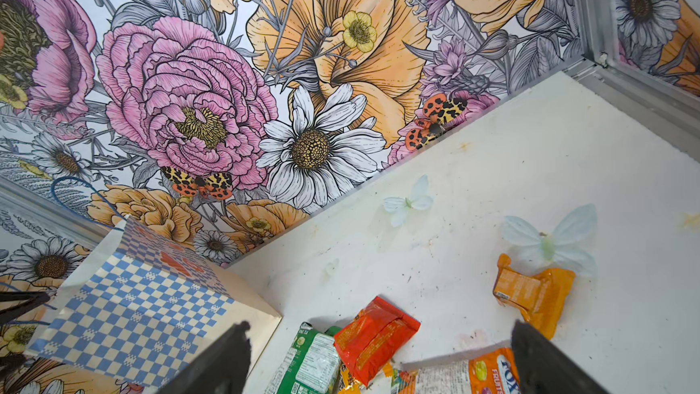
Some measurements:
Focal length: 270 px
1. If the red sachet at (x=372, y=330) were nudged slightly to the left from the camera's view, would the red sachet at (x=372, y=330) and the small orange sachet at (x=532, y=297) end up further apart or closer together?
further apart
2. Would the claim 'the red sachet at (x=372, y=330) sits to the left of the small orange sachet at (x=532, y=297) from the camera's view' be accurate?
yes
